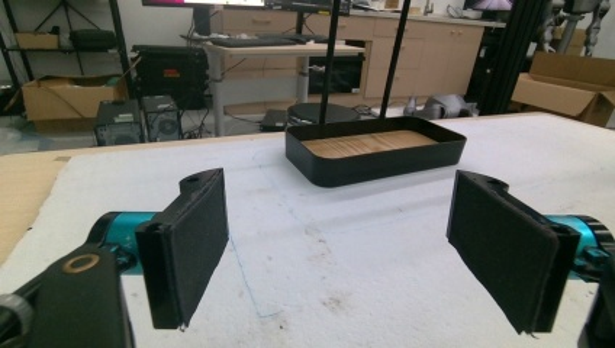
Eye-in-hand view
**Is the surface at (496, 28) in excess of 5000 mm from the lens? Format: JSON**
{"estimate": false}

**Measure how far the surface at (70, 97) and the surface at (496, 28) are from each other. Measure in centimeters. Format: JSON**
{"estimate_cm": 356.7}

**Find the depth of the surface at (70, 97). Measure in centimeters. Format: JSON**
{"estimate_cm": 199.9}

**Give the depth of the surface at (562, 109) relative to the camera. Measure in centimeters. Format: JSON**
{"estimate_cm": 151.1}

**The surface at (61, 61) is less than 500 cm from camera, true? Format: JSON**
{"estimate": true}

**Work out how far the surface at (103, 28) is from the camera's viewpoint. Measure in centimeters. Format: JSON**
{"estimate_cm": 258.7}

